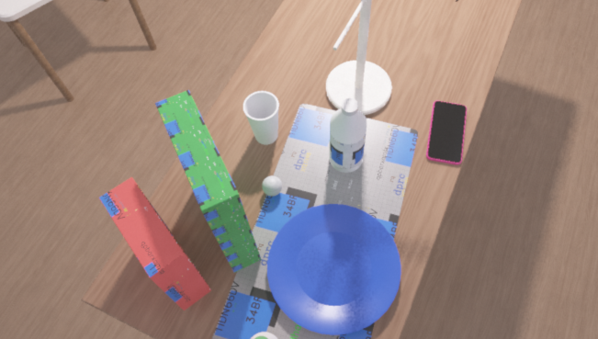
Does the phone at [446, 132] fall at a range of less than 70 cm from the camera? Format: JSON
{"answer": false}
Next: the box at [209, 179] or pixel [183, 204], which is closer to the camera? Format: JSON
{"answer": "box at [209, 179]"}
Of pixel [360, 154] and pixel [338, 31], is the latter farther from the camera? Format: JSON
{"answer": true}
Depth to pixel [319, 30], please. Report lengths in cm. Round it. Format: JSON
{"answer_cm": 124}
